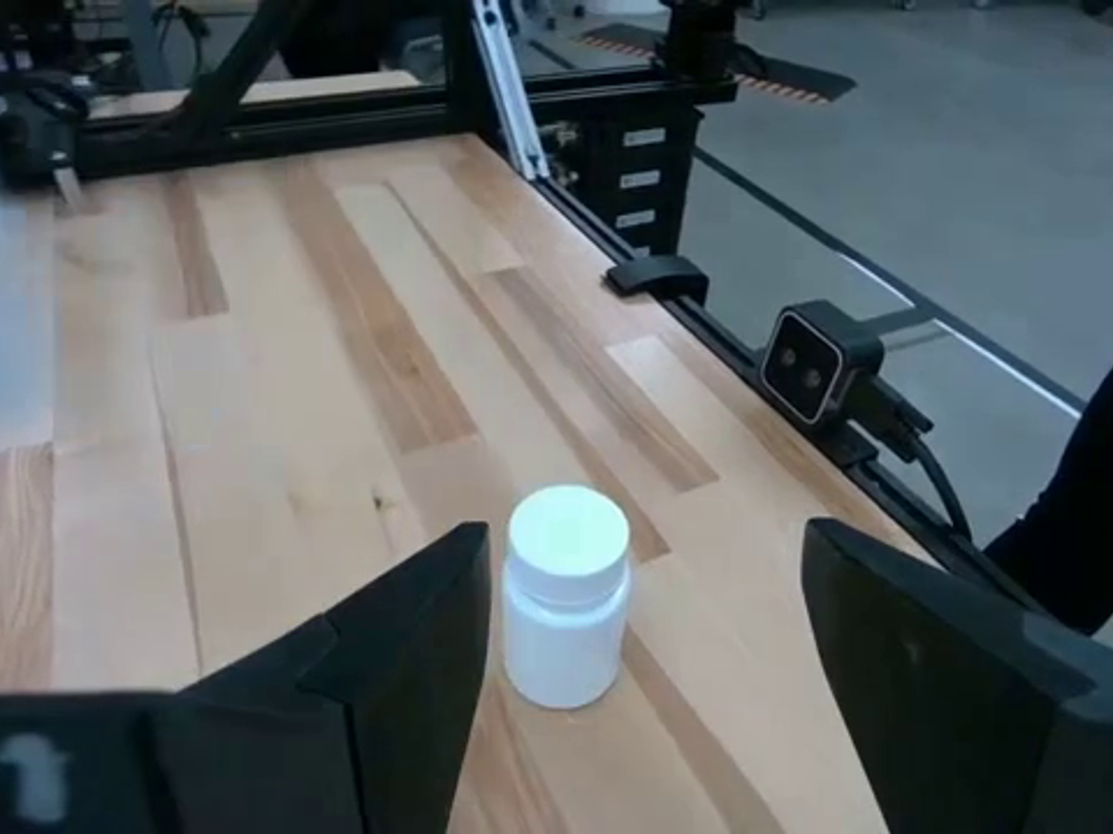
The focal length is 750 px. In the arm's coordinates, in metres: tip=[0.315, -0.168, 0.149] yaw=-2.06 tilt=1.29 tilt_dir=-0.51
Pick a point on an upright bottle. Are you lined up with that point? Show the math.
Upright bottle: at (569, 594)
Going straight down, the gripper lands: below the picture
Error right in the picture ~ -0.011 m
Error up in the picture ~ 0.068 m
Picture right, in the arm's axes = (cos(yaw), sin(yaw)) = (cos(-2.06), sin(-2.06)) = (-0.470, -0.883)
Picture up, in the arm's axes = (-sin(yaw), cos(yaw)) = (0.883, -0.470)
Move = error right * picture right + error up * picture up = -0.011 * (-0.470, -0.883) + 0.068 * (0.883, -0.470) = (0.065, -0.022) m
New position = tip + move = (0.315, -0.168) + (0.065, -0.022) = (0.380, -0.190) m
Length of the move = sqrt(0.065**2 + (-0.022)**2) = 0.069 m
Lined up (within 0.02 m)? 0.069 >= 0.02, so no
